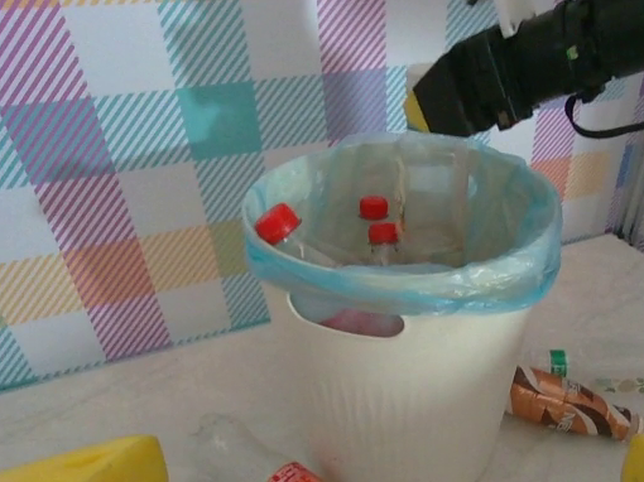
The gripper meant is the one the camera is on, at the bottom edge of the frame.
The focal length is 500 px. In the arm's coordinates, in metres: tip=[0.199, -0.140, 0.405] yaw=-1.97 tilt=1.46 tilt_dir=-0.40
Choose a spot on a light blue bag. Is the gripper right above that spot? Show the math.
Light blue bag: pixel (471, 196)
Where the gripper would land: below the picture
Error right in the picture ≈ 0.086 m
Error up in the picture ≈ 0.417 m
Picture right, in the arm's axes = (cos(yaw), sin(yaw)) = (cos(-1.97), sin(-1.97)) = (-0.389, -0.921)
Picture up, in the arm's axes = (-sin(yaw), cos(yaw)) = (0.921, -0.389)
Move = error right * picture right + error up * picture up = 0.086 * (-0.389, -0.921) + 0.417 * (0.921, -0.389) = (0.351, -0.241) m
Goal = tip + move = (0.199, -0.140) + (0.351, -0.241) = (0.550, -0.381) m
Distance to move = sqrt(0.351^2 + (-0.241)^2) = 0.426 m
Lined up (within 0.02 m)? 0.426 >= 0.02, so no
